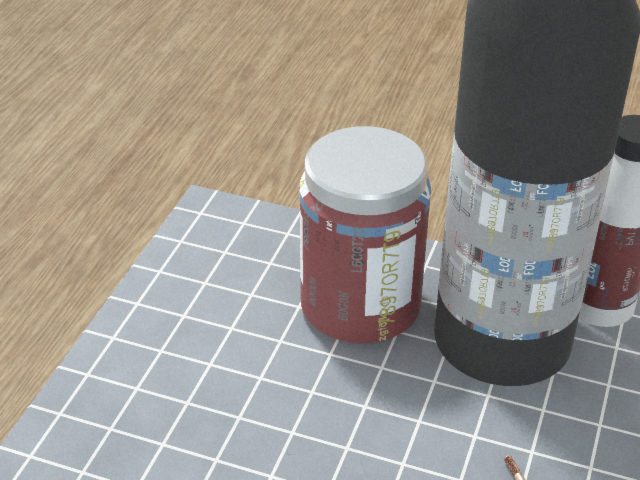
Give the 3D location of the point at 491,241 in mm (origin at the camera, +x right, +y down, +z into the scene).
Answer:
(95, 1, 621)

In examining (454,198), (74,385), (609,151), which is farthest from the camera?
(74,385)

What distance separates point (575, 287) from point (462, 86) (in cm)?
14.3

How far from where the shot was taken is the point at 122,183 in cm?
192.9

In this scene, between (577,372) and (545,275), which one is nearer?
(545,275)

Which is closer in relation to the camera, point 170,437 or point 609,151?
point 609,151

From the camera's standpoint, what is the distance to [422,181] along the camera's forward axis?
652 millimetres

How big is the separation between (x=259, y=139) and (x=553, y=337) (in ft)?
4.615

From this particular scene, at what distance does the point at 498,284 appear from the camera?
2.090ft

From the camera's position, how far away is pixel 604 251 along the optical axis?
689 millimetres

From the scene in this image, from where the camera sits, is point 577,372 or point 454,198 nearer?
point 454,198

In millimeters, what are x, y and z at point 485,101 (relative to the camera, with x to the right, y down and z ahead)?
(84, -71, 573)

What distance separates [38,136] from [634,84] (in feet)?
3.727

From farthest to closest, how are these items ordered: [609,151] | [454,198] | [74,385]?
[74,385] > [454,198] > [609,151]

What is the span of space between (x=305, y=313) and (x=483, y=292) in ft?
0.425

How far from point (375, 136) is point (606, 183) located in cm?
14.3

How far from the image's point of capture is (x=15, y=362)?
1.606 meters

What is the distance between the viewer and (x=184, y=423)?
0.663 meters

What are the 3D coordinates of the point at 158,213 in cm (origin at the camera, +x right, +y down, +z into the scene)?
(-26.9, -4.4, 186.7)

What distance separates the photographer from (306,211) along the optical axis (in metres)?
0.665

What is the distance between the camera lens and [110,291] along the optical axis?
67.75 inches

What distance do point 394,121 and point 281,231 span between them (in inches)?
51.47

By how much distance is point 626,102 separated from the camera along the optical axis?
2132mm
